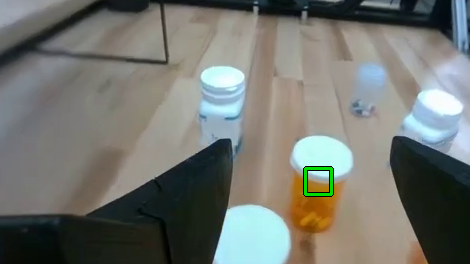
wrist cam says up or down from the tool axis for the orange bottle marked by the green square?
Down.
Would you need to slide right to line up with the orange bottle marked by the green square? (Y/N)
Y.
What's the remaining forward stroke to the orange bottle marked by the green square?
9 centimeters.
